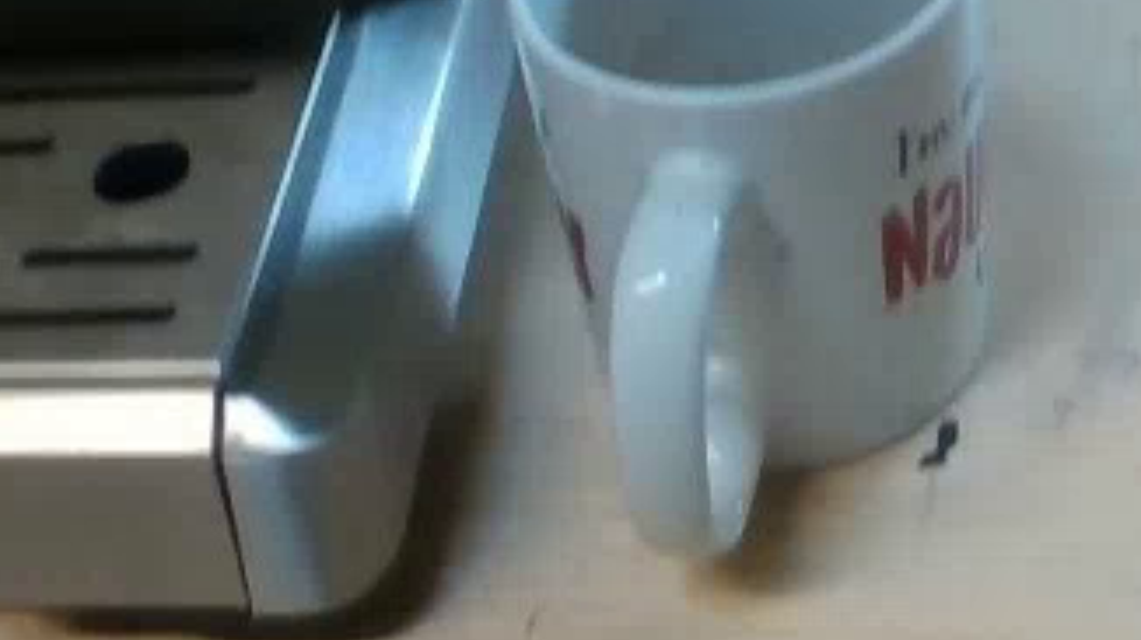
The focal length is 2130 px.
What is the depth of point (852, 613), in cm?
39.5
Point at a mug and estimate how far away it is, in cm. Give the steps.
Pixel: (824, 323)
Edge pixels: (565, 222), (986, 116)
Size in pixels = sqrt((986 - 565)^2 + (222 - 116)^2) = 434 px
Real size: about 7.7 cm
Depth = focal length * real size / size in pixels = 2130 * 7.7 / 434 = 37.8 cm
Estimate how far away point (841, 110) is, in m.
0.349
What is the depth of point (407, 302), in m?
0.396
